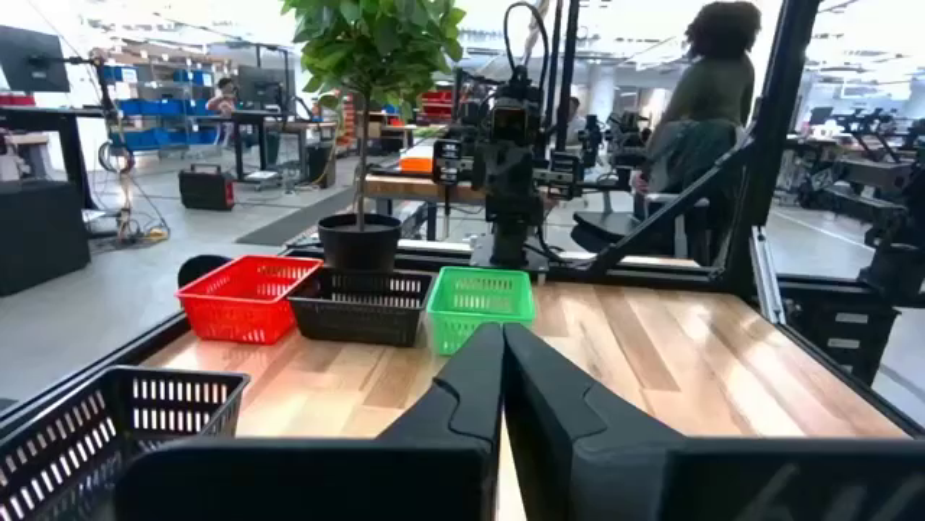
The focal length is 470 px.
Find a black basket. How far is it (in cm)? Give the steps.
Pixel: (354, 306)
Opposite edges: (289, 301), (420, 310)
Size in the image = √((420 − 289)² + (310 − 301)²) = 131 px
Physical size ≈ 14.9 cm
Depth = focal length × physical size ÷ size in the image = 470 × 14.9 ÷ 131 = 53.5 cm
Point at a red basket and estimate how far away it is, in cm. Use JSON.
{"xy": [236, 306], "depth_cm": 51.0}
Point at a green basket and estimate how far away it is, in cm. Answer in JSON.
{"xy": [480, 295], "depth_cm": 64.9}
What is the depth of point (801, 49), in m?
0.655
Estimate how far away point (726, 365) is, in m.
0.543
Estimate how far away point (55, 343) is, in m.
2.094
